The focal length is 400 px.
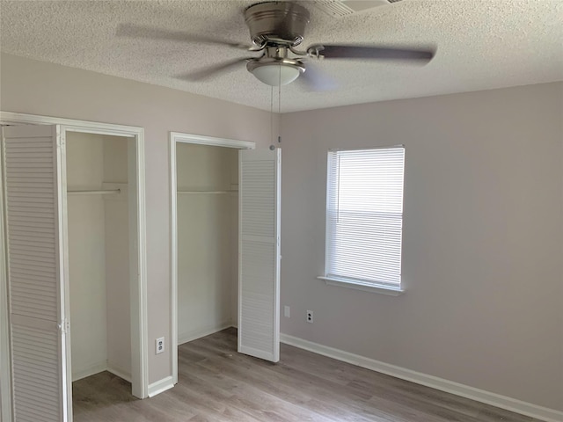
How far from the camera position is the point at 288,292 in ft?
14.6

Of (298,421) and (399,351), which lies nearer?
(298,421)

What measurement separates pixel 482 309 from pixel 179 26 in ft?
9.92

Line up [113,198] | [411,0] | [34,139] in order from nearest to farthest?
[411,0]
[34,139]
[113,198]

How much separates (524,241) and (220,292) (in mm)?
3293

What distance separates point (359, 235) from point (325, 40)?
2202 millimetres

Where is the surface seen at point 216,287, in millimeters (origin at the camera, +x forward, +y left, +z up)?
(4891, 785, -935)

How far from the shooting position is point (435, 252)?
11.4 feet

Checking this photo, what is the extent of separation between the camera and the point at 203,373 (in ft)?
12.3

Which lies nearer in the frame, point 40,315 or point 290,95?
point 40,315

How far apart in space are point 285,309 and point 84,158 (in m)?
2.55

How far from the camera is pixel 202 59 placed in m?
2.52

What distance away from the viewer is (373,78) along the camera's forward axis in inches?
115

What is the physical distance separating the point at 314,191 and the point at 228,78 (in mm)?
1634

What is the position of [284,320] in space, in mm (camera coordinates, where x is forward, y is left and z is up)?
(4531, -35, -1232)

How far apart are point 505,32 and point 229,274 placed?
3.89 metres

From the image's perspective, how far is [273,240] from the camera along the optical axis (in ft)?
12.8

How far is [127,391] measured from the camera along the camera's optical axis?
340cm

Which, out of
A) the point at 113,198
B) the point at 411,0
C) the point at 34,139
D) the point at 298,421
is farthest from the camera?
the point at 113,198

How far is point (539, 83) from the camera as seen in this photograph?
2973 millimetres

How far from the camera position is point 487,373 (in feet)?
10.7

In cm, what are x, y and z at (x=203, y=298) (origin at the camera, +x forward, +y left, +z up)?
(473, 91, -103)

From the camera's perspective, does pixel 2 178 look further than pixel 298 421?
No
